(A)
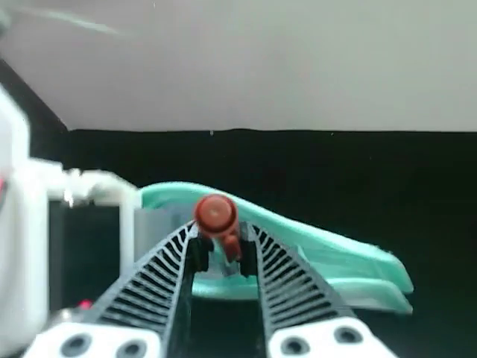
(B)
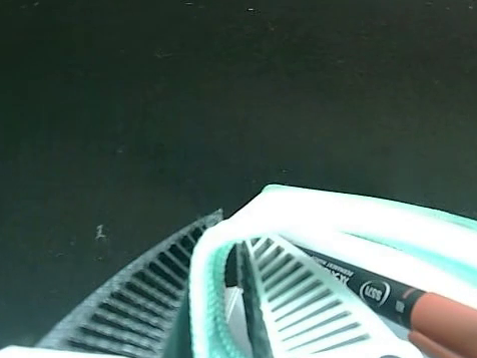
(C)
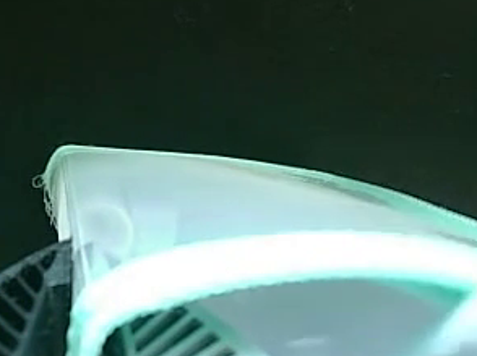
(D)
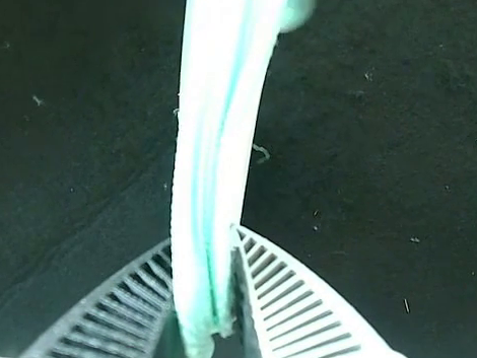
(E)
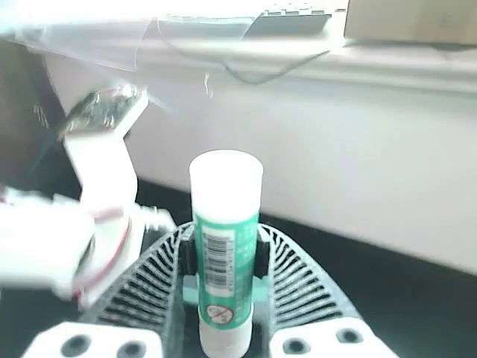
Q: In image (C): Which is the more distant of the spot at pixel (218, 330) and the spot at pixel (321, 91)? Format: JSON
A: {"result": "spot at pixel (321, 91)"}
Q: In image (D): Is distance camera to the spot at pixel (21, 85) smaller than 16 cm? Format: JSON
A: {"result": false}
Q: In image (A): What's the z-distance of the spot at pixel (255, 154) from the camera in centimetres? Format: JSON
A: {"result_cm": 47}
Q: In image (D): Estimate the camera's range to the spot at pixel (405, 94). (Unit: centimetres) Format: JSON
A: {"result_cm": 29}
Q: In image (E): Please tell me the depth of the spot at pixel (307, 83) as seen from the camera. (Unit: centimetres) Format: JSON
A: {"result_cm": 37}
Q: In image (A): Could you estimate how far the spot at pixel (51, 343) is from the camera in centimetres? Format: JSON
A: {"result_cm": 7}
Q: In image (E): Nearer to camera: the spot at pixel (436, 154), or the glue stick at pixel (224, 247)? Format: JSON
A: {"result": "glue stick at pixel (224, 247)"}
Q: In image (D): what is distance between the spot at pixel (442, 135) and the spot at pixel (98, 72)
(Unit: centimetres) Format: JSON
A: {"result_cm": 24}
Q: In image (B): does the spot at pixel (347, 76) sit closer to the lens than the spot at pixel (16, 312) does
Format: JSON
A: {"result": false}
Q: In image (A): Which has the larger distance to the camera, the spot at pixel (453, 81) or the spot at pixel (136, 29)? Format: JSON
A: {"result": "spot at pixel (136, 29)"}
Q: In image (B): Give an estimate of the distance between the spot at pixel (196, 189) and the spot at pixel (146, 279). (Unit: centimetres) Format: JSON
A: {"result_cm": 17}
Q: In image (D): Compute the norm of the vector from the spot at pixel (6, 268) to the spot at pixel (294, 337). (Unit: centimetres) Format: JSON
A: {"result_cm": 31}
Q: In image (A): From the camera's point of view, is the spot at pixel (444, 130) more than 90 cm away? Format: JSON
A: {"result": false}
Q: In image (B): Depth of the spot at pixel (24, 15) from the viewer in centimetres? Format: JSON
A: {"result_cm": 29}
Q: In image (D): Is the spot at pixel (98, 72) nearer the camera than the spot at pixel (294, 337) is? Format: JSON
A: {"result": false}
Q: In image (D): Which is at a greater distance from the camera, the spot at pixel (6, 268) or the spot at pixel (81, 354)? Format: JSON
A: {"result": "spot at pixel (6, 268)"}
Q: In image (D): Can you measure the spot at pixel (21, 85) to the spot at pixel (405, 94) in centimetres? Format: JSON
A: {"result_cm": 28}
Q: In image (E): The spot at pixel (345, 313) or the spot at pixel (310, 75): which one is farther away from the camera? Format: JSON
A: {"result": "spot at pixel (310, 75)"}
